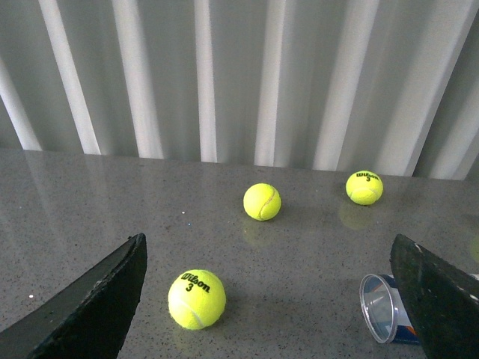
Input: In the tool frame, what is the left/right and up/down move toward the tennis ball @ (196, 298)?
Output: Go 0.056m to the left and 0.205m down.
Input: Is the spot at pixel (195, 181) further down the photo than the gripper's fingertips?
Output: No.
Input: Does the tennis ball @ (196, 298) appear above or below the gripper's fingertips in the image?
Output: The tennis ball @ (196, 298) appears below the gripper's fingertips in the image.
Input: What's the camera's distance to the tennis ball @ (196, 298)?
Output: Looks like 0.329m.
